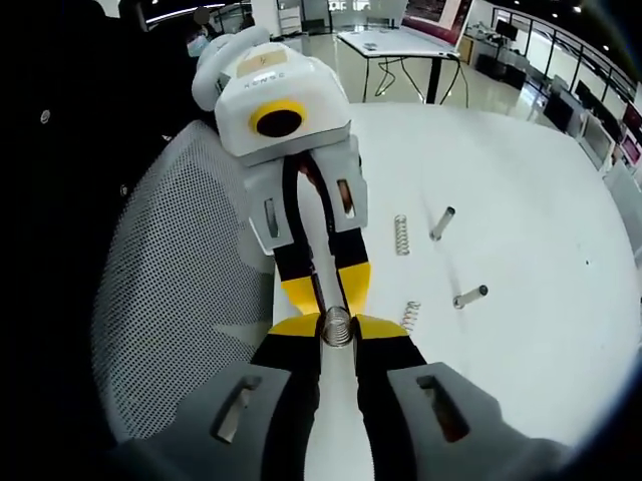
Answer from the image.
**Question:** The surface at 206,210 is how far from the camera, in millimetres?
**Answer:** ~207 millimetres

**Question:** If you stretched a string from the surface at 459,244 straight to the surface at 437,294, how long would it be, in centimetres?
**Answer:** ~8.4 centimetres

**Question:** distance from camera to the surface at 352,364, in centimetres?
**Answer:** ~19.1 centimetres

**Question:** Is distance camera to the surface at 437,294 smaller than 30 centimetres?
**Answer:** Yes

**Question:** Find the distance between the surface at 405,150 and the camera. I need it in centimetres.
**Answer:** ~36.7 centimetres

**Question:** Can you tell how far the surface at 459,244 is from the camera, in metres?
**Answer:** ~0.255 metres

